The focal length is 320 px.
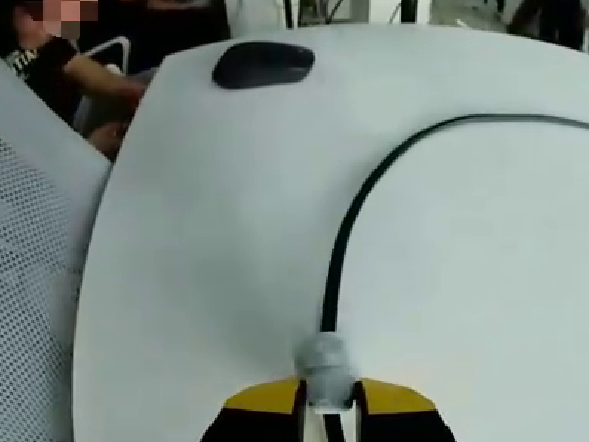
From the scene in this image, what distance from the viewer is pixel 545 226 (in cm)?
15.4

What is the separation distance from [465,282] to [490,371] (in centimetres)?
4.8

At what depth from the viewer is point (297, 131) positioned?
0.740 feet

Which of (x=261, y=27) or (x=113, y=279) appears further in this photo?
(x=261, y=27)

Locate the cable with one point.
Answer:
(336, 263)

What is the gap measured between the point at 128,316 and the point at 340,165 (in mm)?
156

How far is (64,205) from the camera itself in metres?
0.19

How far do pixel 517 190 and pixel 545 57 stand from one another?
0.40 m

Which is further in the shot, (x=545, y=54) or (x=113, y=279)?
(x=545, y=54)

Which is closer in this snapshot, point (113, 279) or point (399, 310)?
point (399, 310)

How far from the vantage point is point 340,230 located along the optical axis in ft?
0.52

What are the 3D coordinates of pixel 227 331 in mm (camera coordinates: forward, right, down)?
(138, -32, 51)

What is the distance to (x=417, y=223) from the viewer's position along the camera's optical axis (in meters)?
0.17

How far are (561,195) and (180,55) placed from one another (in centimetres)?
45.3

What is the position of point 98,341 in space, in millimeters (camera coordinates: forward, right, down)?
(137, -107, 64)

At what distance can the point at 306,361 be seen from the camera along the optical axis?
11.2cm

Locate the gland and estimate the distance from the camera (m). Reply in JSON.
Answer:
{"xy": [324, 367], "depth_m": 0.106}

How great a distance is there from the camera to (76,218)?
0.19 meters

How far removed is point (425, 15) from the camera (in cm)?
147.0
